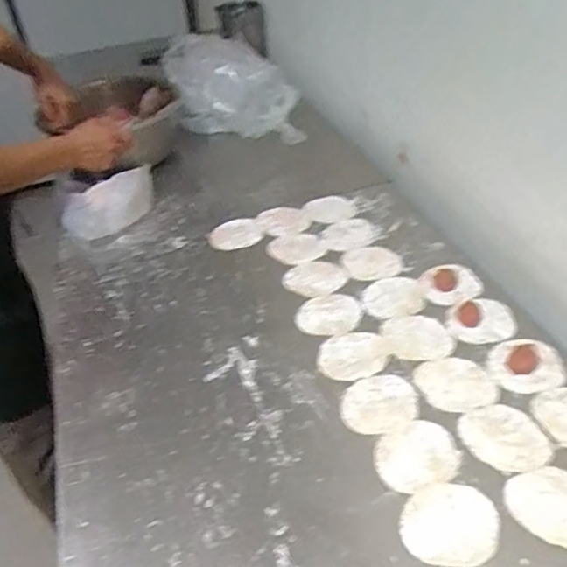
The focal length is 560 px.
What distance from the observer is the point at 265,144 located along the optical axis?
3.652 feet

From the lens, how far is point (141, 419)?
0.661m

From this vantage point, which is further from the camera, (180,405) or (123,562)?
(180,405)

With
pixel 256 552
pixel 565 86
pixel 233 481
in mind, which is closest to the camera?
pixel 256 552

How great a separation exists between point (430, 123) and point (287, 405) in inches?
26.51

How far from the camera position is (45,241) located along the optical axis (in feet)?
3.272

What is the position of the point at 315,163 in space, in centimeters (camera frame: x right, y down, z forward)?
(6.1, -23.1, 107.5)

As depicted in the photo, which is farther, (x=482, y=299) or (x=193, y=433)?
(x=482, y=299)

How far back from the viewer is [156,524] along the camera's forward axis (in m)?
0.556

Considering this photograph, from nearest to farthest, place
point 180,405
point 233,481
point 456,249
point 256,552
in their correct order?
1. point 256,552
2. point 233,481
3. point 180,405
4. point 456,249

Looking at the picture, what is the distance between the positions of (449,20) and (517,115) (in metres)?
0.215

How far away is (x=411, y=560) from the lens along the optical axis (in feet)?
1.664

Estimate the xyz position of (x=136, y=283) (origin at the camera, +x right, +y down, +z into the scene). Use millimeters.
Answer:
(-223, -1, 851)

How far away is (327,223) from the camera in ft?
3.017

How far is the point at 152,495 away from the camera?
22.83 inches

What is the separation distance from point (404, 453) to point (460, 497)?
0.068 metres

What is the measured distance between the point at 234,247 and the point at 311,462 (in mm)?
410

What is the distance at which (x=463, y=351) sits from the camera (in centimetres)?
69.1

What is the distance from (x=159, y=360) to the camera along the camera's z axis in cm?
72.6

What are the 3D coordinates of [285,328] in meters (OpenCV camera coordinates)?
(0.003, 0.060, 0.749)

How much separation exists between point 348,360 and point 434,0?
70.6 cm

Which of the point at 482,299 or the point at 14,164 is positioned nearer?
the point at 482,299

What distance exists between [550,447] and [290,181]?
631 millimetres
